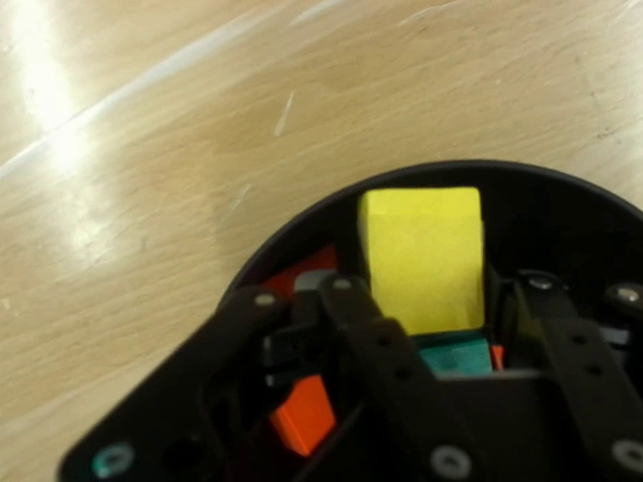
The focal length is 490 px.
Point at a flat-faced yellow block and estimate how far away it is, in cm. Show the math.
Location: (426, 261)
Edges: (366, 263), (483, 259)
Span in the image = √((483 - 366)² + (263 - 259)²) = 117 px
Actual span ≈ 3.6 cm
Distance = focal length · actual span / span in the image = 490 · 3.6 / 117 = 15.1 cm
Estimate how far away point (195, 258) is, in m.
0.218
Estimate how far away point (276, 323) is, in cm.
11.3
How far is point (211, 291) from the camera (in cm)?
22.1
